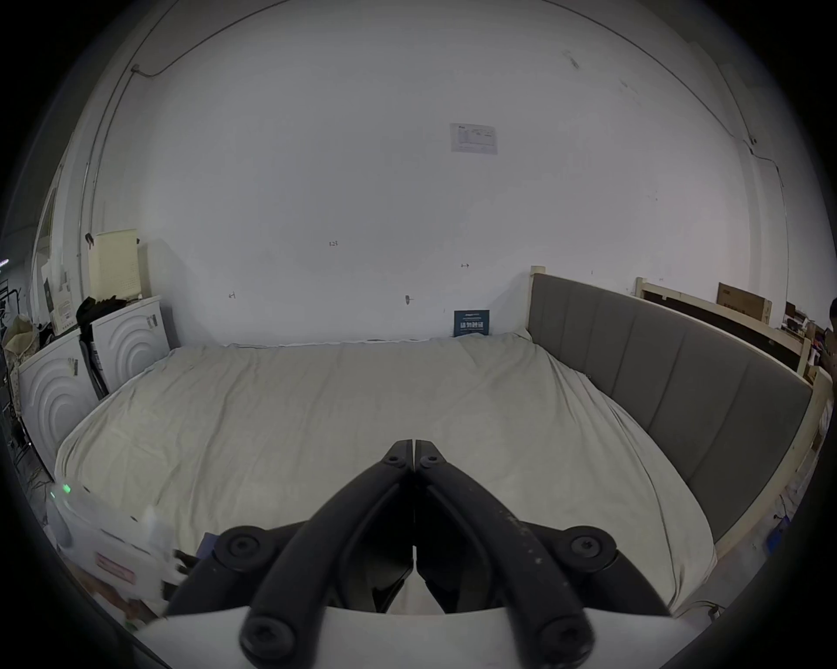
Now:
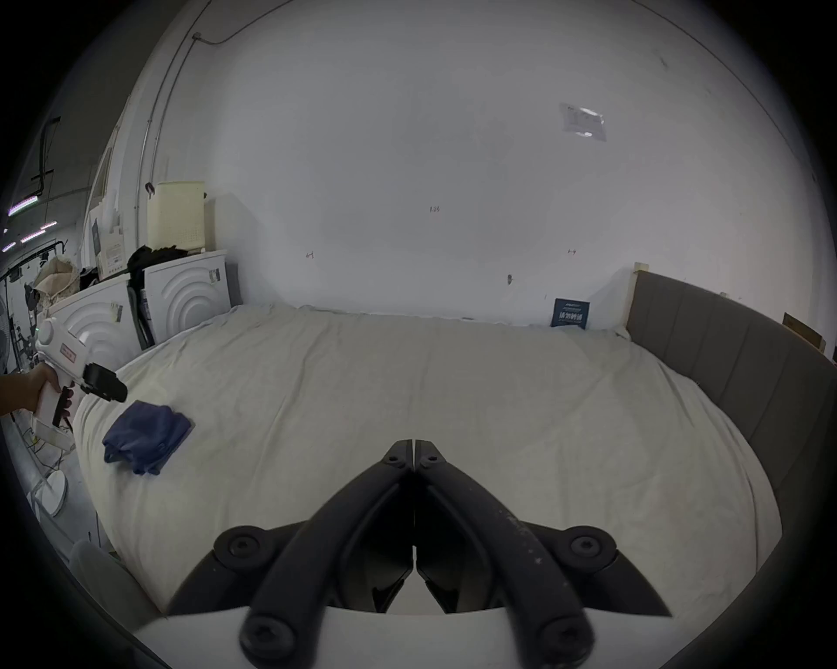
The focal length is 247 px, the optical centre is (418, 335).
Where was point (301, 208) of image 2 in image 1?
[221, 251]
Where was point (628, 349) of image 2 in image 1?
[523, 351]
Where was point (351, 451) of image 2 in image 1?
[254, 465]
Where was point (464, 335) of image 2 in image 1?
[363, 358]
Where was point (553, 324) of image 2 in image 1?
[455, 335]
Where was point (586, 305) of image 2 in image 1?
[486, 312]
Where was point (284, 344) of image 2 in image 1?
[212, 384]
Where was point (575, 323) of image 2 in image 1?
[477, 331]
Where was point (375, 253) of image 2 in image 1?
[286, 289]
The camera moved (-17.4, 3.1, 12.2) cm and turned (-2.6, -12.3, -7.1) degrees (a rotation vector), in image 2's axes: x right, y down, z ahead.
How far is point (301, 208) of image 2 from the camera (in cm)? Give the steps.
Same point in image 1: (221, 251)
Lens distortion: too large to triangulate
Depth by eye ≈ 107.0 cm
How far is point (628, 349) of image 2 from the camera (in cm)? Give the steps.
Same point in image 1: (523, 351)
Lens distortion: too large to triangulate
Depth by eye ≈ 67.8 cm
